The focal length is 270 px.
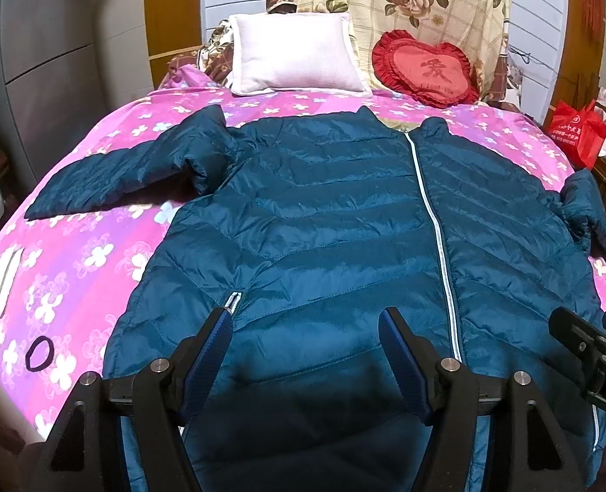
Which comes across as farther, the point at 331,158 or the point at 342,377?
the point at 331,158

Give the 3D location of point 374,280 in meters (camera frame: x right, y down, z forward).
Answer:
(0.056, 0.027, 0.204)

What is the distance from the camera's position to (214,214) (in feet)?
0.816

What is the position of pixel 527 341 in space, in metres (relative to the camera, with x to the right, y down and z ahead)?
(0.186, 0.081, 0.154)

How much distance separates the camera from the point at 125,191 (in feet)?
0.924

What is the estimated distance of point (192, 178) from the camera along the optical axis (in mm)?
266

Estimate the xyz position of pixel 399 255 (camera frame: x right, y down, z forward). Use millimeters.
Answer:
(83, 8, 222)

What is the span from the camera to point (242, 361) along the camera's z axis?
159 mm

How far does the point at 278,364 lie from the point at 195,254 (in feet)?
0.387

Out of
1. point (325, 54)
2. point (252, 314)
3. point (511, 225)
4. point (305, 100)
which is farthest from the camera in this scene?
point (325, 54)

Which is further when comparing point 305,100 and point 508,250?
point 305,100

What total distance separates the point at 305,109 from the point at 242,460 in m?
0.611

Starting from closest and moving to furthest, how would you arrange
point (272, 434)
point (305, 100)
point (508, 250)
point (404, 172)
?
1. point (272, 434)
2. point (508, 250)
3. point (404, 172)
4. point (305, 100)

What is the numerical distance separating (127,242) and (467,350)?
34.7 cm

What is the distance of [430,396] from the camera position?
0.203ft

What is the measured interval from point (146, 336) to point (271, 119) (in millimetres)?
386

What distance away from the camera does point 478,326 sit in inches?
6.84

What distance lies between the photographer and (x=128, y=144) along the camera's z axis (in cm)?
44.5

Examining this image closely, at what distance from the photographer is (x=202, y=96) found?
0.660m

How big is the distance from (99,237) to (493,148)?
30.74 inches

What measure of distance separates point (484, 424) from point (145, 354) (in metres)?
0.233

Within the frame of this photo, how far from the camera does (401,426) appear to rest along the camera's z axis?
0.408ft
